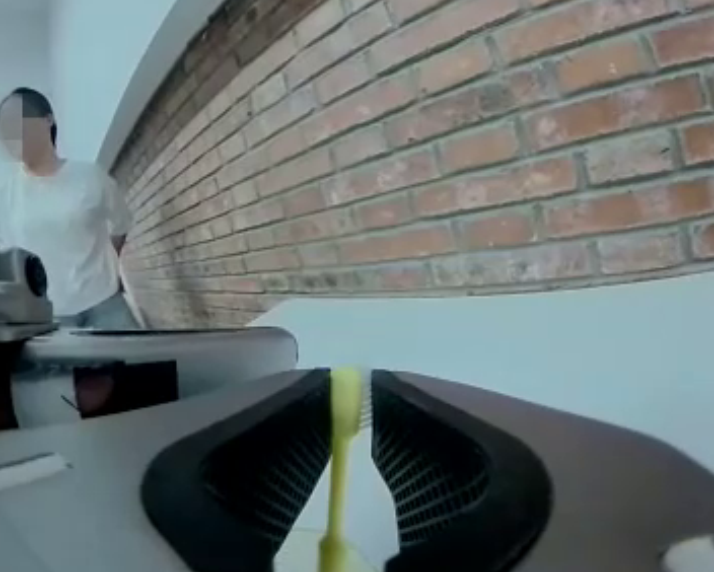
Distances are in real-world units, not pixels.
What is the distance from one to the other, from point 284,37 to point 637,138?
0.57 meters

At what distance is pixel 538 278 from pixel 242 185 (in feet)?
2.06

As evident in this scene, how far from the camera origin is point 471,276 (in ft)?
1.46

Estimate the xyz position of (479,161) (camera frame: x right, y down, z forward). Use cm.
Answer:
(16.3, -15.7, 36.1)

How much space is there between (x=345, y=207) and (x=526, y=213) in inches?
11.51

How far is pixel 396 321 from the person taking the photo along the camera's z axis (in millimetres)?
482

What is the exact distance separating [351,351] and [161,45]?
0.75m

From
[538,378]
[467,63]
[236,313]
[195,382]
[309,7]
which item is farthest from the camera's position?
[236,313]

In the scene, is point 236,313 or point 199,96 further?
point 236,313

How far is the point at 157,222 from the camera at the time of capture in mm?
1085

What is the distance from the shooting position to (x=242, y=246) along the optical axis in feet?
2.52

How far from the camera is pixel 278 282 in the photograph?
2.405ft

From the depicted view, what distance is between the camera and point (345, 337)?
0.49m

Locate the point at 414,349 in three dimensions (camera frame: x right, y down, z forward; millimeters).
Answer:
(74, 84, 404)

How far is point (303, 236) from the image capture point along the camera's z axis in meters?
0.61

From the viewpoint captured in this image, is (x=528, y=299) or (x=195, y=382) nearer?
(x=195, y=382)

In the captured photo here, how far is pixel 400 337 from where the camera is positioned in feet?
1.44

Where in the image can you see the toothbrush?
(331,540)
